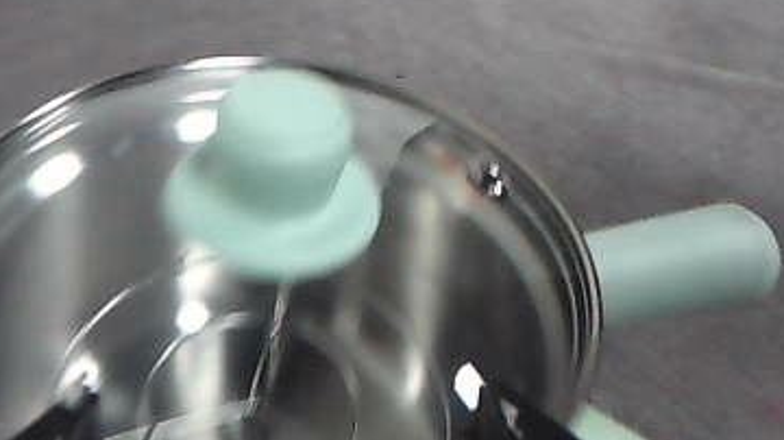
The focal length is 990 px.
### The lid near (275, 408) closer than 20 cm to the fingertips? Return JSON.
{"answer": true}

